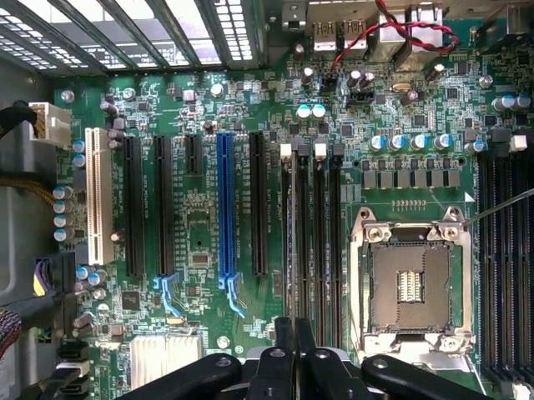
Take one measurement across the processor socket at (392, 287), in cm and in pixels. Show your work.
Physical size ≈ 7.8 cm
Opposite edges: (349, 288), (470, 287)
Size in pixels = sqrt((470 - 349)^2 + (288 - 287)^2) = 121 px
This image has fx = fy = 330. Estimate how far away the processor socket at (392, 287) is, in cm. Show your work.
Depth = focal length * physical size / size in pixels = 330 * 7.8 / 121 = 21.3 cm
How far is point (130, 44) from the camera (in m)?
0.180
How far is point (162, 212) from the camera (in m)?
0.209
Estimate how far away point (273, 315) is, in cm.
21.5
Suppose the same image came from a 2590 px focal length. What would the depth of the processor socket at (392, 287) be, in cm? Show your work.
Depth = focal length * physical size / size in pixels = 2590 * 7.8 / 121 = 167.0 cm
